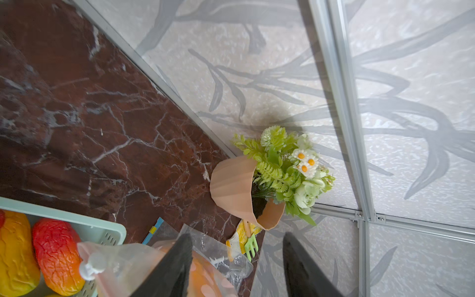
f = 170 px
Q1. How far is the mint-green basket @ (98, 233) from the end effector fingertips? Tell me briefly.
A1. Distance is 0.36 metres.

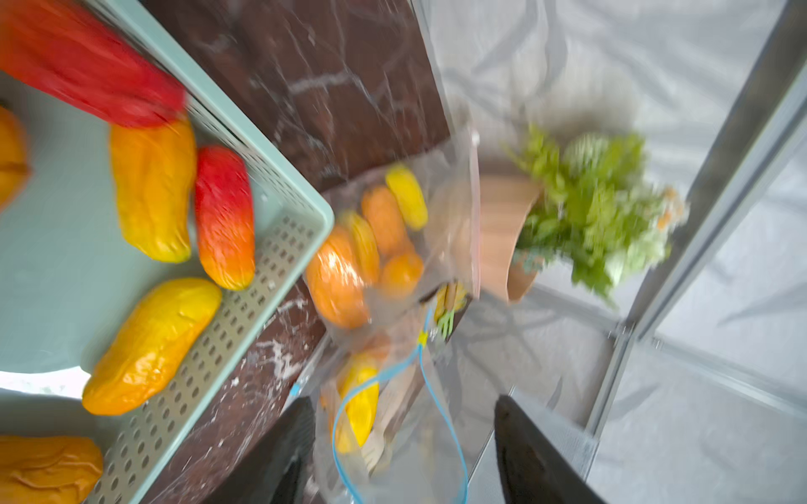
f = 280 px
Q2. How far is the yellow mango @ (172, 316) from the end effector fingertips? Tell me briefly.
A2. Distance is 0.23 metres.

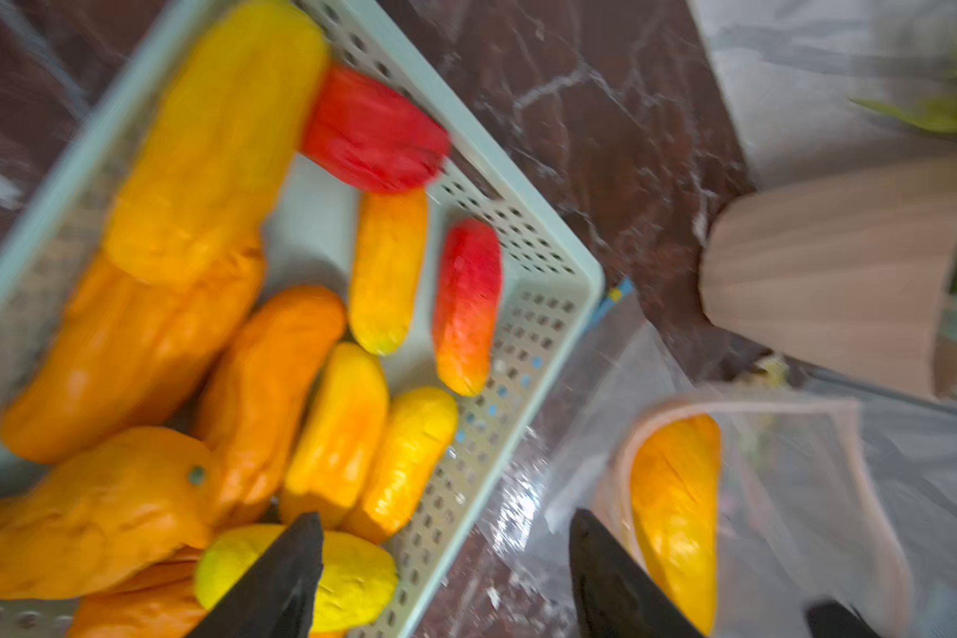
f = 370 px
Q3. How far is the yellow fruit @ (674, 480) from the end effector fingertips? Tell me briefly.
A3. Distance is 0.17 metres.

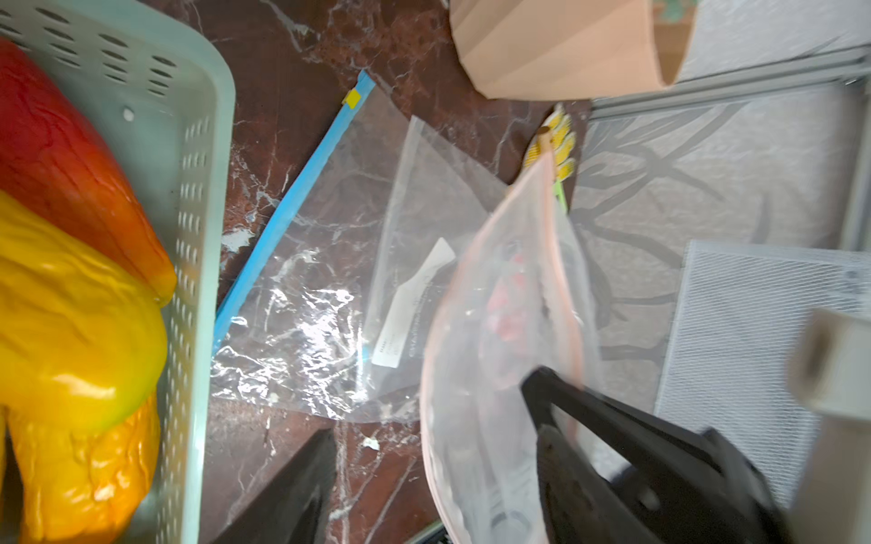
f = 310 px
Q4. How far is the yellow fruit @ (83, 333) from the end effector fingertips? Tell me briefly.
A4. Distance is 0.13 metres.

